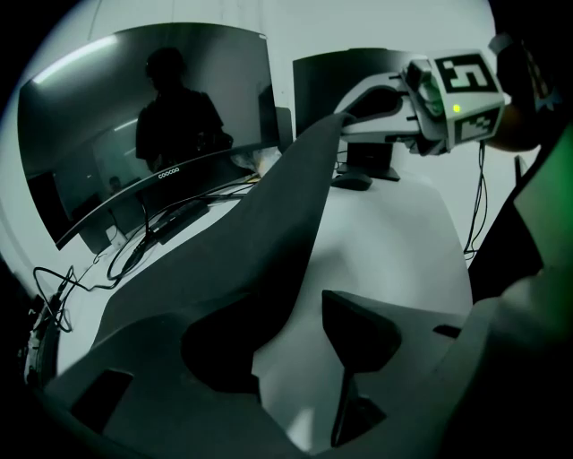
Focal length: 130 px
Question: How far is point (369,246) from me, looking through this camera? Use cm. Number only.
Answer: 15.9

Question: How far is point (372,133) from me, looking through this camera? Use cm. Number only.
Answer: 12.0

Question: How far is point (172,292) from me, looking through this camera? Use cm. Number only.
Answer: 11.2

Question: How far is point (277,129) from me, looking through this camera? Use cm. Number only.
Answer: 34.8

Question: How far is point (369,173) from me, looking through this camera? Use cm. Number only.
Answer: 38.3

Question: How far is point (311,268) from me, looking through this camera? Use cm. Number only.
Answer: 14.3

